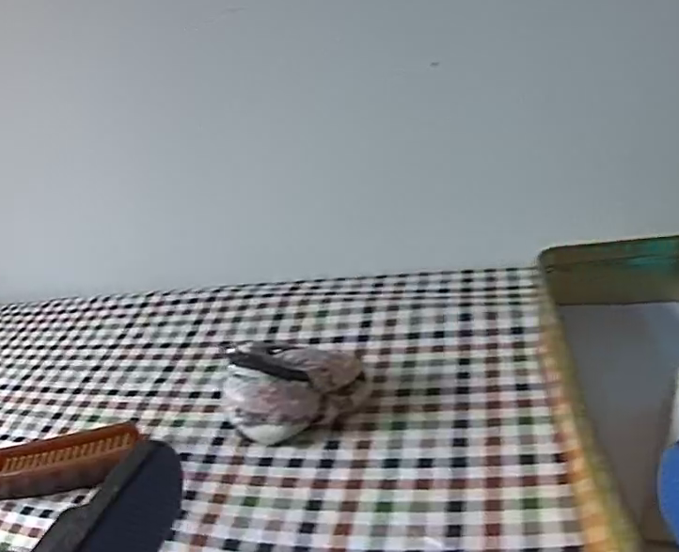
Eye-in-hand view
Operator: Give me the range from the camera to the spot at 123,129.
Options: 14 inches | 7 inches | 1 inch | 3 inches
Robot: 14 inches
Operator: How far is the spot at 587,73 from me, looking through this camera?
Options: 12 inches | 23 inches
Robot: 12 inches
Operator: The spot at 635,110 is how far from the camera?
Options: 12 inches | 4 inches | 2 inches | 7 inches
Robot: 12 inches
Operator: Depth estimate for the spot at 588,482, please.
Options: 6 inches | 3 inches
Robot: 6 inches
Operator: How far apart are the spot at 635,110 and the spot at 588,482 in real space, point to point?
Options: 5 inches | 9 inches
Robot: 9 inches
